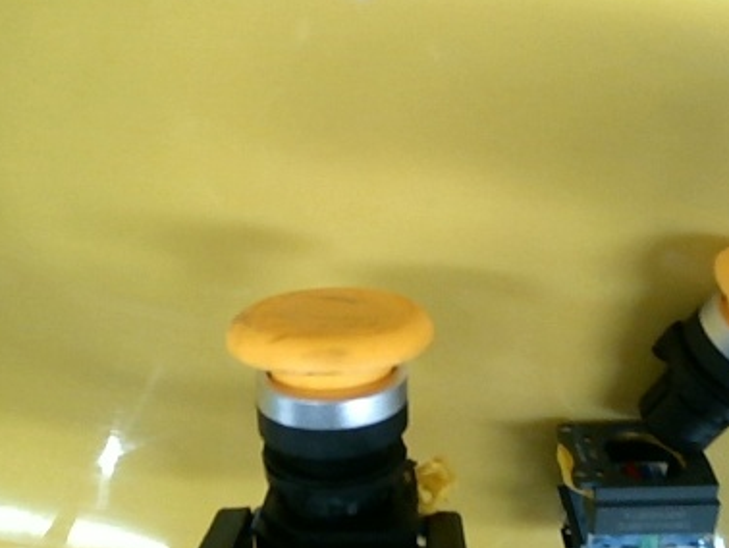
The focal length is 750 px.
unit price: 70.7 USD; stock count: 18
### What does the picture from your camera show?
It shows an orange mushroom-shaped push button with a silver collar and black body in front of a shiny yellow surface, with a similar part partly visible at the right.

### camera to point column 517, row 207 distance pls
In m, please. Answer in a sentence.
From the viewpoint of this photo, point column 517, row 207 is 0.177 m away.

### What's the depth of the point at pixel column 159, row 166 in this frame in m? Answer in a sentence.
The distance from the camera to the point at pixel column 159, row 166 is 0.176 m.

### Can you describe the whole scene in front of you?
A glossy yellow surface fills most of the view, with bright reflections at the lower left. Near the bottom centre is an orange mushroom-shaped button with a silver ring and a black base, and a small crumpled yellow bit sits beside it. At the right edge, another orange-topped part is cut off by the frame, next to a black block with a round opening.

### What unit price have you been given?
The unit price is 70.7 USD.

### How far back from the lens is point column 540, row 47 in m? Answer in a sentence.
The estimated depth of point column 540, row 47 from the camera is 0.160 m.

